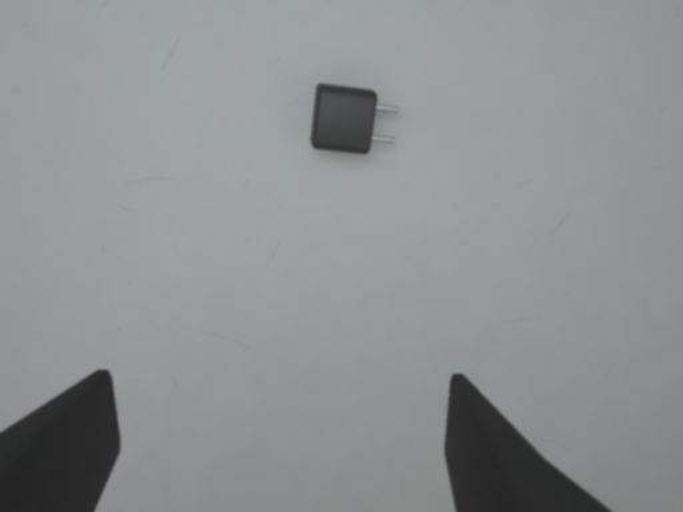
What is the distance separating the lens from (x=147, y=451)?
0.44 metres

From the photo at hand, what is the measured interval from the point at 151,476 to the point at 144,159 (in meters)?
0.25

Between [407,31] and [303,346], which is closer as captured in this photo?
[407,31]

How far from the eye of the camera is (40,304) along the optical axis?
0.39m

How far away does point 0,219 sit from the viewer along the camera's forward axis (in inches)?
14.60

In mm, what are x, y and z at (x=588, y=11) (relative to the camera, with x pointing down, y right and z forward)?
(-155, 157, 368)

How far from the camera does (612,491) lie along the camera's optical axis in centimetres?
51.3

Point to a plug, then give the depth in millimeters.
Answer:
(346,119), 349 millimeters

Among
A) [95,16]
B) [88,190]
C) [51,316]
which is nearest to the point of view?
[95,16]

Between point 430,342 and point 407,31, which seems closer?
point 407,31

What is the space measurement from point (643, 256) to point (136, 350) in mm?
377

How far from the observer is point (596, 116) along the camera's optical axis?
15.46 inches

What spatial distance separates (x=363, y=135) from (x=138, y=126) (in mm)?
140

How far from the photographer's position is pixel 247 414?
1.451ft

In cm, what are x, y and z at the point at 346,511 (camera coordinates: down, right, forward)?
(21.3, 0.4, 48.6)

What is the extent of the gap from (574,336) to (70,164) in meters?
0.38

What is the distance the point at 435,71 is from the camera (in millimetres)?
370

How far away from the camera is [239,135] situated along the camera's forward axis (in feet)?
1.21
